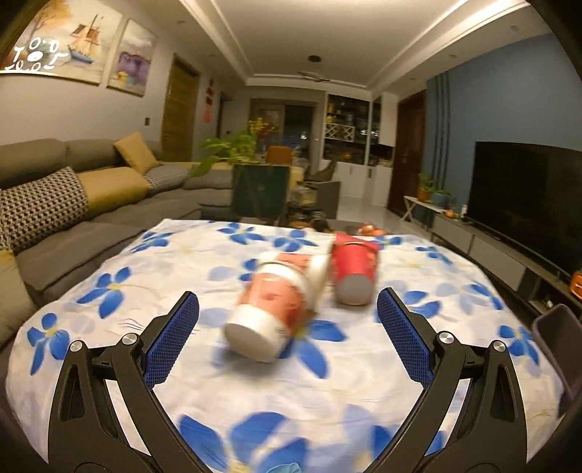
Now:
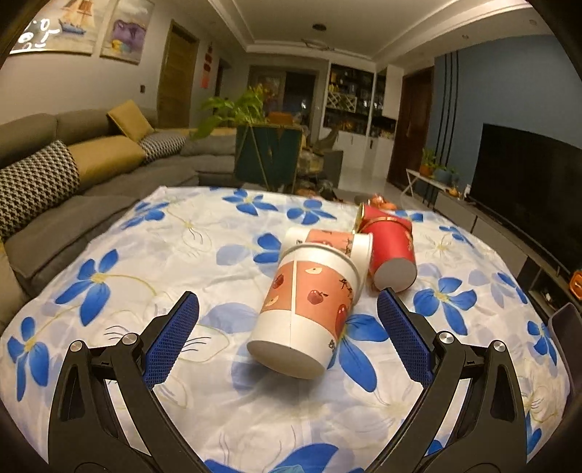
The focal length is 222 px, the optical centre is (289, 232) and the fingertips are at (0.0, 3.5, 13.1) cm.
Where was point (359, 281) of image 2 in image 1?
[314, 292]
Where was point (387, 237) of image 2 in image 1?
[349, 257]
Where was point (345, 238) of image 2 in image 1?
[304, 258]
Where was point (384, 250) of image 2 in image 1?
[345, 268]
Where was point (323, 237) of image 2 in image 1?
[286, 257]
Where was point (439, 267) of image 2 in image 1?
[406, 282]
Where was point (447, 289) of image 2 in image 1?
[411, 301]
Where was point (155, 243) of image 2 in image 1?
[160, 263]
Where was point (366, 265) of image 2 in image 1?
[321, 279]
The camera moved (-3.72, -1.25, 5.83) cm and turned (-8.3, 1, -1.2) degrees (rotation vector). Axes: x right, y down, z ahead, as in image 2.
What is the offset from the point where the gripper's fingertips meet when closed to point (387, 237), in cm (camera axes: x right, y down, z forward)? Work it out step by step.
Same point in image 1: (349, 257)
Lens distortion: too large to triangulate
Depth ≈ 24.6 cm
Right of the camera ≈ 11.6 cm
Down from the camera ≈ 0.6 cm
From the fingertips = (right, down, depth) - fingertips = (11.6, 0.6, 24.6) - (0.0, 3.5, 13.1) = (11.6, -2.9, 11.5) cm
Would closing now pinch that exact spot? no
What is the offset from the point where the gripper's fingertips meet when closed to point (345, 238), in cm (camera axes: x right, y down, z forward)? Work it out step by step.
Same point in image 1: (304, 258)
Lens distortion: small
Corrected for the turn = (304, 258) rotated by (8.3, -1, 1.2) degrees = (300, 226)
Disparity in x = 300 - 345 = -45 px
Pixels from centre = 300 - 289 = 11 px
Depth = (focal length · move right - pixels from centre · move ahead) / disparity = (222 · (-3.72) - 11 · 5.83) / (-45) = (-825.84 - 64.13) / (-45) = -889.97 / (-45) = 19.8 cm
Right of the camera = (x - centre x) · depth / focal length = (345 - 289) · 19.8 / 222 = 5.0 cm
Down from the camera = (y - centre y) · depth / focal length = (238 - 232) · 19.8 / 222 = 0.5 cm
From the fingertips = (right, down, depth) - fingertips = (5.0, 0.5, 19.8) - (0.0, 3.5, 13.1) = (5.0, -3.0, 6.7) cm
Would closing now pinch that exact spot? no
